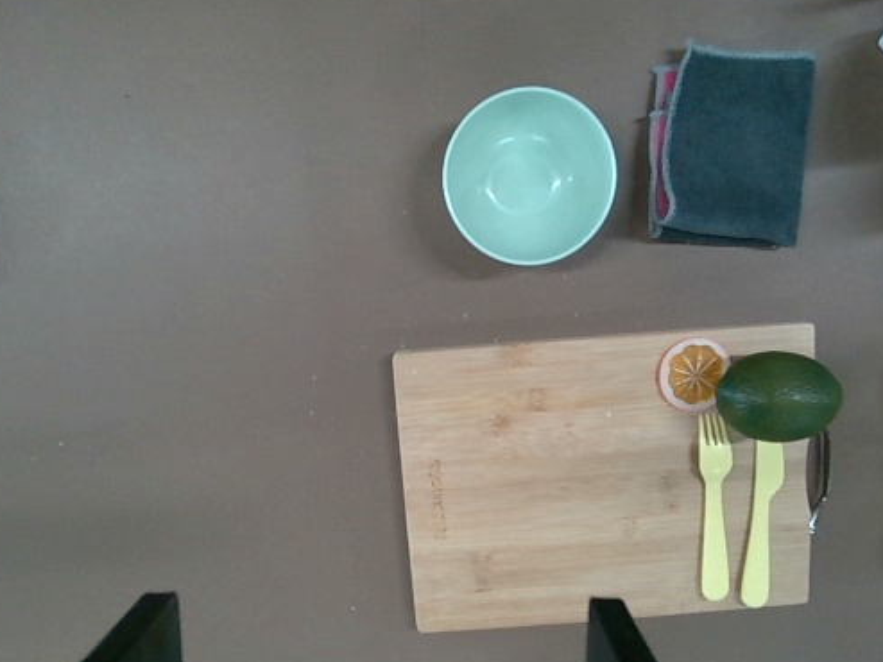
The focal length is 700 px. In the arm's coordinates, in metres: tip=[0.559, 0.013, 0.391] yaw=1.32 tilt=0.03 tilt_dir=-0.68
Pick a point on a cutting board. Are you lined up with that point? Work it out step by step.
Cutting board: pixel (552, 485)
Spot straight below the gripper: (423, 368)
Offset right in the picture ~ 0.101 m
Offset up in the picture ~ -0.098 m
Picture right, in the arm's axes = (cos(yaw), sin(yaw)) = (cos(1.32), sin(1.32)) = (0.248, 0.969)
Picture up, in the arm's axes = (-sin(yaw), cos(yaw)) = (-0.969, 0.248)
Move = offset right * picture right + offset up * picture up = 0.101 * (0.248, 0.969) + (-0.098) * (-0.969, 0.248) = (0.120, 0.074) m
Target = tip + move = (0.559, 0.013) + (0.120, 0.074) = (0.679, 0.087) m
Length of the move = sqrt(0.120**2 + 0.074**2) = 0.141 m
Lined up (within 0.02 m)? 0.141 >= 0.02, so no
